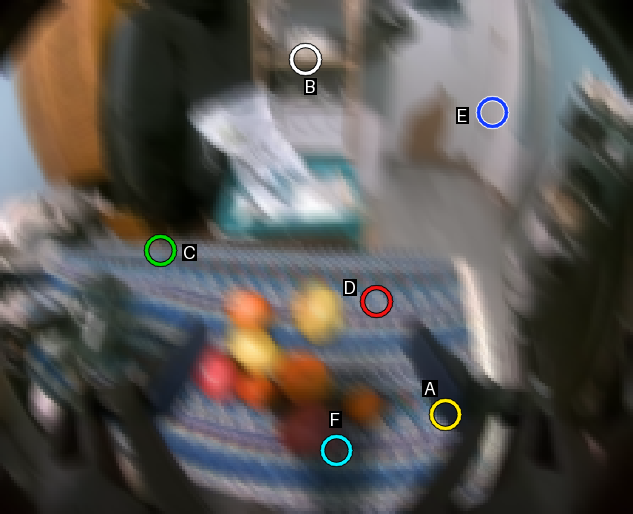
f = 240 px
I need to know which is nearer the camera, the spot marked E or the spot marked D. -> The spot marked D
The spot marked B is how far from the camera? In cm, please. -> 55.1 cm
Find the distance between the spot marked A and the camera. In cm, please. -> 6.3 cm
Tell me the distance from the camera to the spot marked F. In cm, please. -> 23.4 cm
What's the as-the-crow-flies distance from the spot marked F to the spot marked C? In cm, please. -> 49.3 cm
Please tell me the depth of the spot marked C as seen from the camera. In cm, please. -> 46.2 cm
